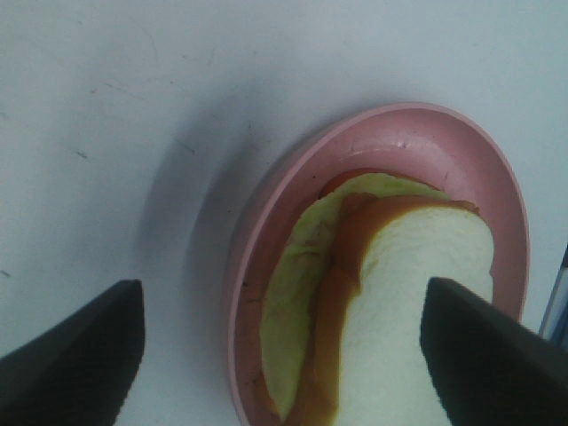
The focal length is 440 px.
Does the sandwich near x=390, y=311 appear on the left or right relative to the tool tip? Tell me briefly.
Right, that's it.

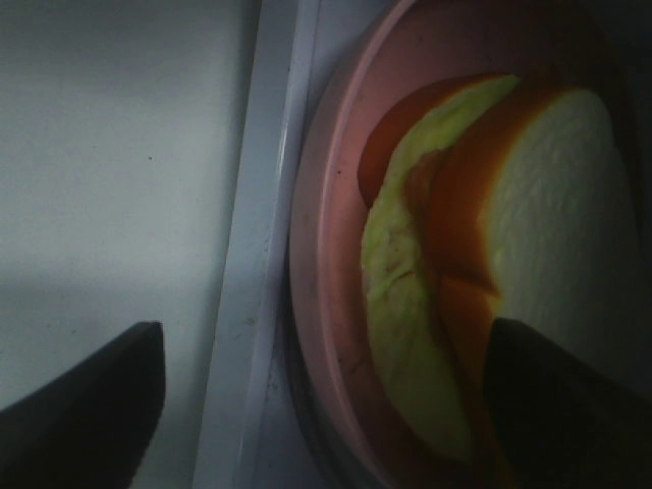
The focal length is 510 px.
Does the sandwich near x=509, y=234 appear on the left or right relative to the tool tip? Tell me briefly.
Right, that's it.

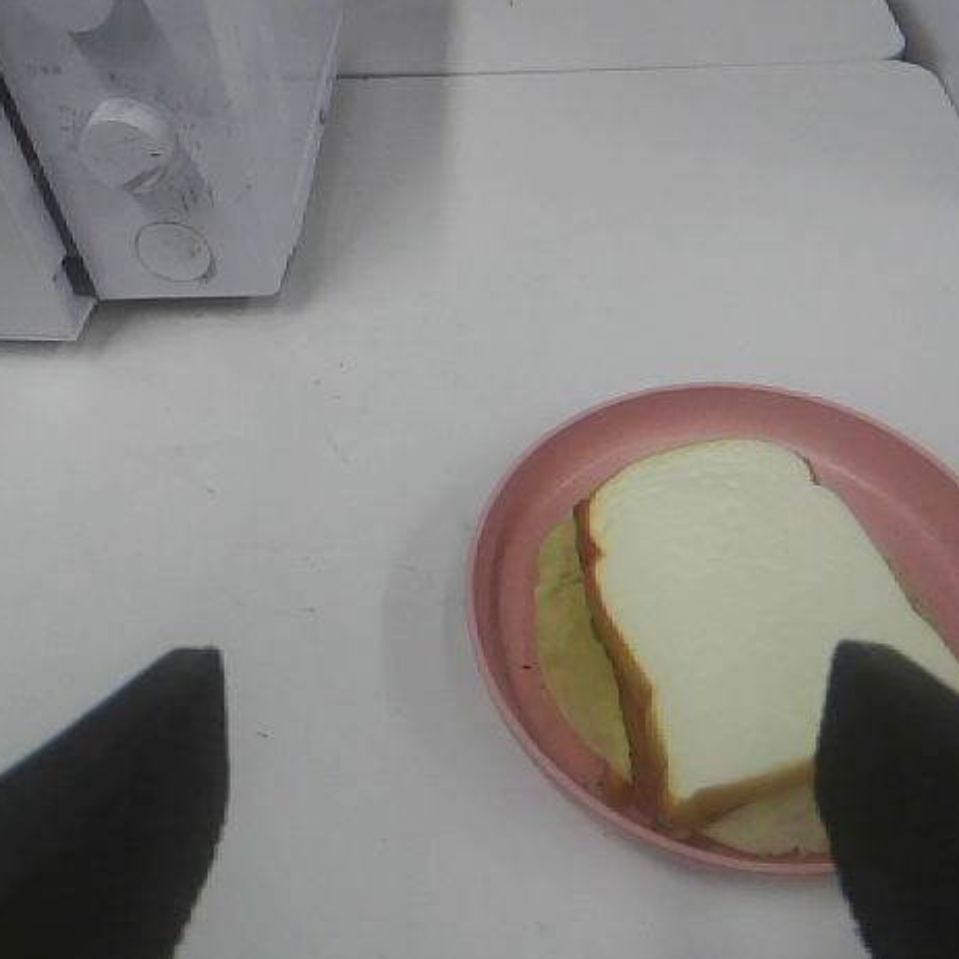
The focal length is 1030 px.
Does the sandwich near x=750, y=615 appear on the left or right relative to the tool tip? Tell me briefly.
Right, that's it.

